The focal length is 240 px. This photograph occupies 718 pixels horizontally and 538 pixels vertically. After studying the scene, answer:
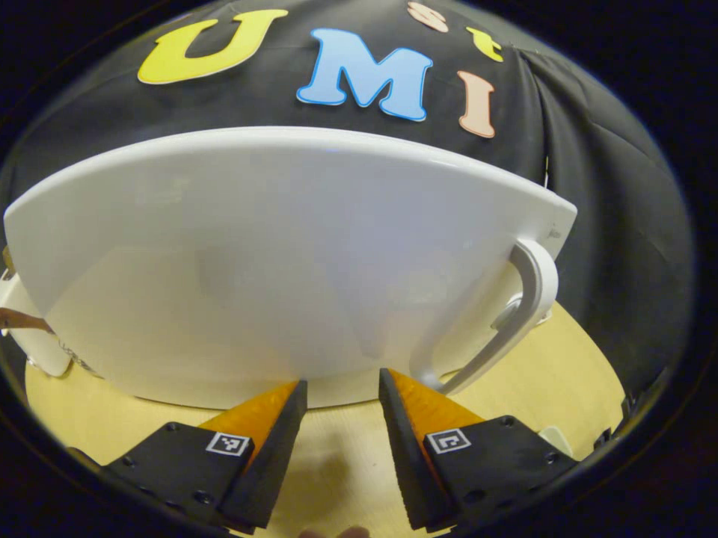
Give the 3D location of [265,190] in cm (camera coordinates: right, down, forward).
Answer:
(-3.1, -3.0, 7.2)

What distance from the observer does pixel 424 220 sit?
99 mm

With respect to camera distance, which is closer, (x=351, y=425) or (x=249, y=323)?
(x=249, y=323)

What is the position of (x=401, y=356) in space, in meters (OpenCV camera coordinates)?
(0.034, 0.076, 0.170)

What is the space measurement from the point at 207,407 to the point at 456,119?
0.970 m

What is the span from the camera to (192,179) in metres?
0.060

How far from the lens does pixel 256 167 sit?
6.6 centimetres

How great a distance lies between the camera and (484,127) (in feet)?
2.060

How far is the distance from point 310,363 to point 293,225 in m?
0.106

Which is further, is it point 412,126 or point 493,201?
point 412,126

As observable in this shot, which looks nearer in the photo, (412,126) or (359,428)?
(359,428)

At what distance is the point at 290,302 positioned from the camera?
0.104 m

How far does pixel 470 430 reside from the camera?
0.210 ft

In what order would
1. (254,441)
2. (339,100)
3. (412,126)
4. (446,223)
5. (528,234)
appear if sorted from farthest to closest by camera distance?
(412,126)
(339,100)
(528,234)
(446,223)
(254,441)

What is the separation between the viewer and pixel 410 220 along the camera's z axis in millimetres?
97

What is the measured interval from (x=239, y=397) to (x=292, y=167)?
0.641ft

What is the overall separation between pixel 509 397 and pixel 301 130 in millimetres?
403

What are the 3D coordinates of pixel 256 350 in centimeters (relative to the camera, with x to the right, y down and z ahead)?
(-5.8, 5.3, 11.9)

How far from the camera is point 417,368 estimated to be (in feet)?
0.646

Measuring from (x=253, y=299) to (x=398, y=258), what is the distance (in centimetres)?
6.8

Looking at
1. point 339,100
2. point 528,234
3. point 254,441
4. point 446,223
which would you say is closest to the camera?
point 254,441

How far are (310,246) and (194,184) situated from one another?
2.01 inches

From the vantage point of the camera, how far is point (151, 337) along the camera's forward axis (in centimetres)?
9.2
